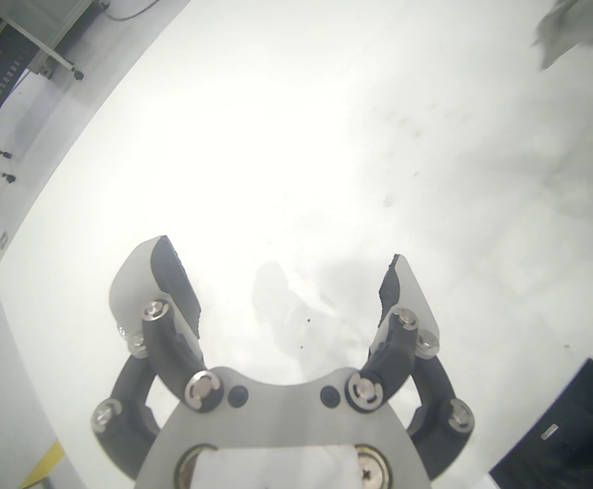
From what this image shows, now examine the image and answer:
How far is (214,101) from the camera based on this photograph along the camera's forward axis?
0.854 feet

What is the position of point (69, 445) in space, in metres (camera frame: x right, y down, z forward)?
(-0.270, 0.248, 0.236)

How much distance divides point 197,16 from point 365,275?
42.6cm

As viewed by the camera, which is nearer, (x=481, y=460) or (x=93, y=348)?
(x=481, y=460)

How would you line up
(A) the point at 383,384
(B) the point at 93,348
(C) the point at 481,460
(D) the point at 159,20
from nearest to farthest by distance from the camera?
(A) the point at 383,384 → (C) the point at 481,460 → (B) the point at 93,348 → (D) the point at 159,20

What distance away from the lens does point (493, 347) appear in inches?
6.11

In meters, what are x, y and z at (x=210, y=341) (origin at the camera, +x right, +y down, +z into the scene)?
(-0.075, 0.094, 0.212)

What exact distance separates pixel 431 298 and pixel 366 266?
0.179 ft

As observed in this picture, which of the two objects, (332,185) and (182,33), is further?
(182,33)

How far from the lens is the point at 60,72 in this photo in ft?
6.260

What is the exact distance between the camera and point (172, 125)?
0.895 feet

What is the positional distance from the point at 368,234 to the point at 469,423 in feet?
0.463

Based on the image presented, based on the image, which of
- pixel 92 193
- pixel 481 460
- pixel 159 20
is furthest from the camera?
pixel 159 20

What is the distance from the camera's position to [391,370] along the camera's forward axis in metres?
0.070

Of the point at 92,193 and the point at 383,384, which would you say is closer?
the point at 383,384

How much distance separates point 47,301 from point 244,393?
391 mm

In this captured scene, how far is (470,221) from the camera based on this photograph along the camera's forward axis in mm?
169

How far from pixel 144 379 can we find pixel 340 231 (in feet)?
0.542

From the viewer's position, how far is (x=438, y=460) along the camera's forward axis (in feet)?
0.199

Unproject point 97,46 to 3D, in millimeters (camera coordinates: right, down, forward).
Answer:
(-1722, -1792, 1778)

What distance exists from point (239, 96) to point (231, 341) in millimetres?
266

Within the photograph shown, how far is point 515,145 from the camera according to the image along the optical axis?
0.549 ft

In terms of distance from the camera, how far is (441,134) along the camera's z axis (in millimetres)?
183
